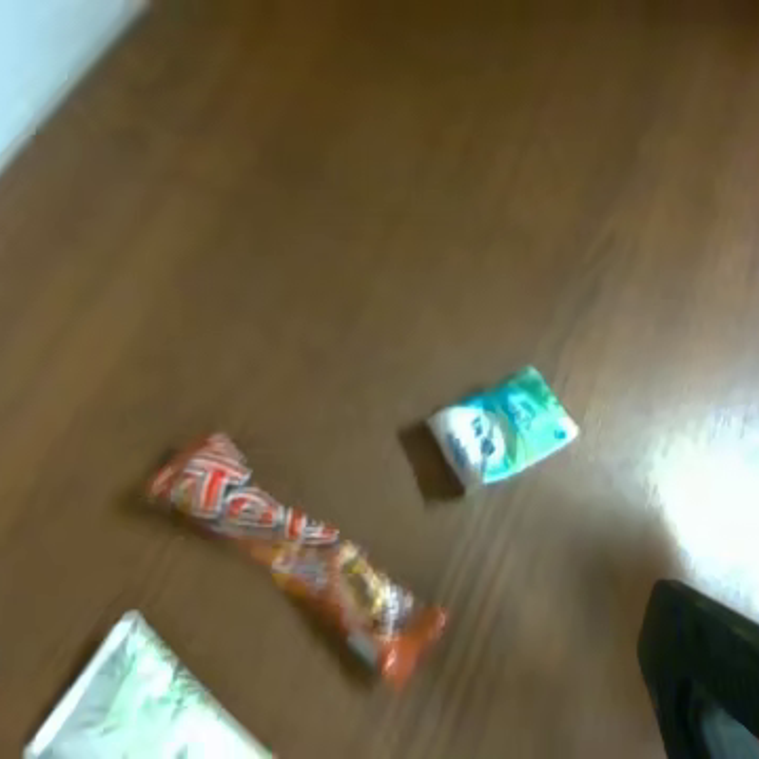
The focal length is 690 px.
please estimate depth for the crinkled packet at (386, 623)
Report lengths in cm. Spell it out.
thirty-eight centimetres
What's the minimum gripper opening that fits around the teal packet at (509, 424)? Report lengths in cm. Spell it out.
six centimetres
How long is the teal packet at (509, 424) physically? Report lengths in cm. Spell it out.
eight centimetres
The teal packet at (509, 424) is how far from the camera? Report lengths in cm. Spell it out.
forty-three centimetres
